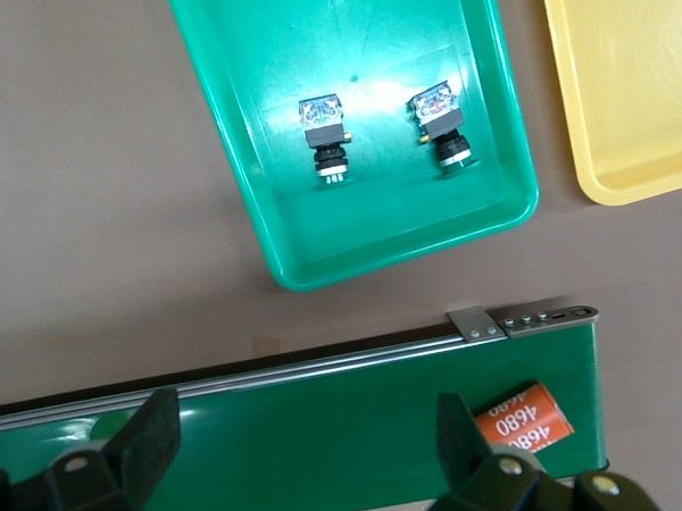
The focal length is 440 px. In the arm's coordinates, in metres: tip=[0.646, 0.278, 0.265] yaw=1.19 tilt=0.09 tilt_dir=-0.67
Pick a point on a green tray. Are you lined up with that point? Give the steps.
Green tray: pixel (276, 38)
Spot straight below the gripper: (334, 251)
Error right in the image ≈ -0.047 m
Error up in the image ≈ 0.192 m
Image right, in the arm's axes = (cos(yaw), sin(yaw)) = (cos(1.19), sin(1.19)) = (0.372, 0.928)
Image up, in the arm's axes = (-sin(yaw), cos(yaw)) = (-0.928, 0.372)
Move = error right × image right + error up × image up = -0.047 × (0.372, 0.928) + 0.192 × (-0.928, 0.372) = (-0.196, 0.028) m
Goal = tip + move = (0.646, 0.278) + (-0.196, 0.028) = (0.450, 0.306) m
Length of the move = √((-0.196)² + 0.028²) = 0.198 m
Lined up (within 0.02 m)? 0.198 ≥ 0.02, so no
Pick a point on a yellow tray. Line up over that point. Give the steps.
Yellow tray: pixel (625, 25)
Spot straight below the gripper: (334, 251)
Error right in the image ≈ 0.254 m
Error up in the image ≈ 0.199 m
Image right, in the arm's axes = (cos(yaw), sin(yaw)) = (cos(1.19), sin(1.19)) = (0.372, 0.928)
Image up, in the arm's axes = (-sin(yaw), cos(yaw)) = (-0.928, 0.372)
Move = error right × image right + error up × image up = 0.254 × (0.372, 0.928) + 0.199 × (-0.928, 0.372) = (-0.090, 0.310) m
Goal = tip + move = (0.646, 0.278) + (-0.090, 0.310) = (0.556, 0.588) m
Length of the move = √((-0.090)² + 0.310²) = 0.323 m
Lined up before moving (within 0.02 m)? 0.323 ≥ 0.02, so no
